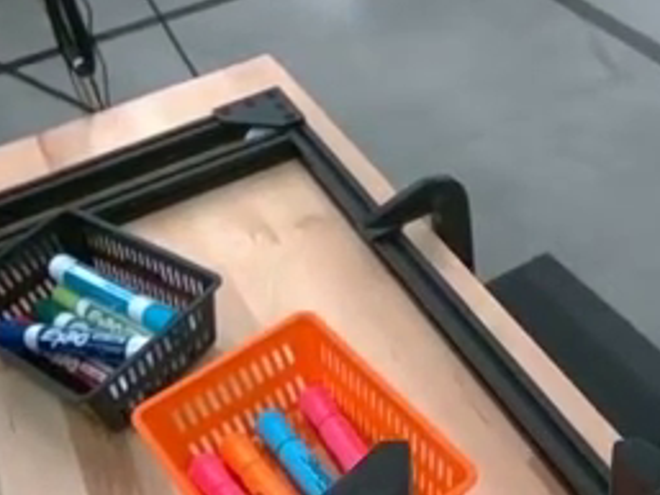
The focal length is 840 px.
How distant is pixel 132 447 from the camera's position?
1.627 feet

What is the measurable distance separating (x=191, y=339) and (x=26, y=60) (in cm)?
256.1

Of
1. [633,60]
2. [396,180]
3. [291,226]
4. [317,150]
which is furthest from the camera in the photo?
[633,60]

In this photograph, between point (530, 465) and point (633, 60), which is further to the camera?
point (633, 60)

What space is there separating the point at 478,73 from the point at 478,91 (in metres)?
0.095

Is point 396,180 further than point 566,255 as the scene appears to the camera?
Yes

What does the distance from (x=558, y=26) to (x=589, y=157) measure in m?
0.688

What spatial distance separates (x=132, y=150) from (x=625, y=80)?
6.143 ft

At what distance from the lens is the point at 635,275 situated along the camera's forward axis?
1698 millimetres

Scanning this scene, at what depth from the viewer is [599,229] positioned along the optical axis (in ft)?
5.975

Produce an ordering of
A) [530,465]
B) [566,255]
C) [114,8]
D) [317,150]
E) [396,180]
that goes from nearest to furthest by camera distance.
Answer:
[530,465] < [317,150] < [566,255] < [396,180] < [114,8]

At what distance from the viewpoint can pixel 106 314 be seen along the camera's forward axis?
553mm

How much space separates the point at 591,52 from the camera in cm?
239.3

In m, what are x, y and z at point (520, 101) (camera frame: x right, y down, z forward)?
(0.521, -0.395, 2.258)

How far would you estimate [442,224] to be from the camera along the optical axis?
589 mm

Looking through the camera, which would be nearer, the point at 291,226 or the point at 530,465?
the point at 530,465

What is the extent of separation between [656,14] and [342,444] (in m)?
2.433

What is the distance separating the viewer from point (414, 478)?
417 mm

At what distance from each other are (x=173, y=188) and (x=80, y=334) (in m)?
0.173

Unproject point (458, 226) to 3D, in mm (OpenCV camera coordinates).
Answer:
(93, -14, 595)

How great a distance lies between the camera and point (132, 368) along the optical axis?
1.598 feet

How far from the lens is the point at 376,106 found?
236.2 cm

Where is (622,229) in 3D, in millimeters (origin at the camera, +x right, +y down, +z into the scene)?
(656, -41, 1808)
